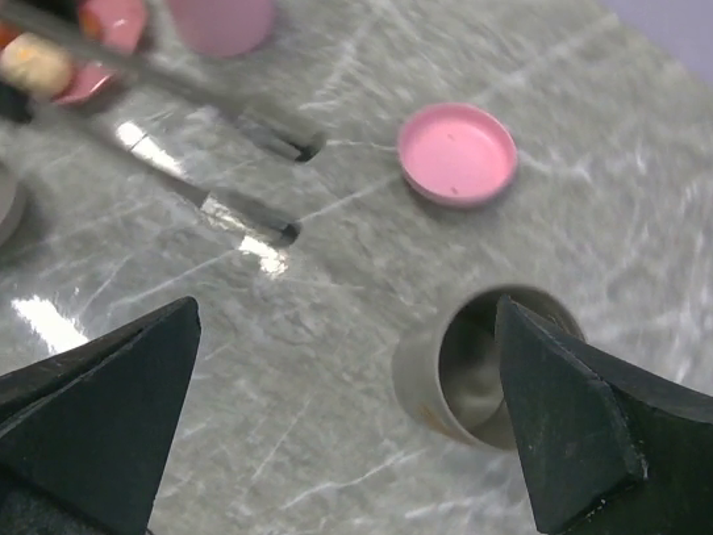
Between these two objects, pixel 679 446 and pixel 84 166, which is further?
pixel 84 166

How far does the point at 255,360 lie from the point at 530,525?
0.276 metres

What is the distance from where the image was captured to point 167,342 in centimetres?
12.7

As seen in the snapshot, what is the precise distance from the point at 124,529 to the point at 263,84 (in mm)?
476

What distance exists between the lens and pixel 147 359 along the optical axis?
0.117 metres

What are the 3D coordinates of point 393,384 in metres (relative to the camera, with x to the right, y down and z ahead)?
(0.033, 0.103, 0.463)

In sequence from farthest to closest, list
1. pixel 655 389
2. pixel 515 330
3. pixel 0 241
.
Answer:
pixel 0 241 → pixel 515 330 → pixel 655 389

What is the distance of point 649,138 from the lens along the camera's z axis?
1.794 ft

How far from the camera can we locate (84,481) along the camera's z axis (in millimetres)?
92

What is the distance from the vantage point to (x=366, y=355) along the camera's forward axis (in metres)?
0.467

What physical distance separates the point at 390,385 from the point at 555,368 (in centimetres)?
37.1

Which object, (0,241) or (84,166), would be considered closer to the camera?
(0,241)

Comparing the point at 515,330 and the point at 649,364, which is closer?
the point at 515,330

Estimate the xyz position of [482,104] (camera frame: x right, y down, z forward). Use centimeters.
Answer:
(13.2, -17.2, 53.6)

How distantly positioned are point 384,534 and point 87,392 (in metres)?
0.404

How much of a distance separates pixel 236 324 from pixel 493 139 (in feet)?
1.004

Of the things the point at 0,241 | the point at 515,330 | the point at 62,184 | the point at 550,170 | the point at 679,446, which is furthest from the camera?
the point at 550,170

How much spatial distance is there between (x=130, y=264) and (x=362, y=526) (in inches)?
11.89

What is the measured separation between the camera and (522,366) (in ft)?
0.406

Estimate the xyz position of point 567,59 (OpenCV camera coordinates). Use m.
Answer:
(0.234, -0.230, 0.559)

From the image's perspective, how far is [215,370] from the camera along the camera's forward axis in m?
0.452

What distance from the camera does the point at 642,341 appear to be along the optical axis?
496 millimetres

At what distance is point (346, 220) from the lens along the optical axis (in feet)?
1.619
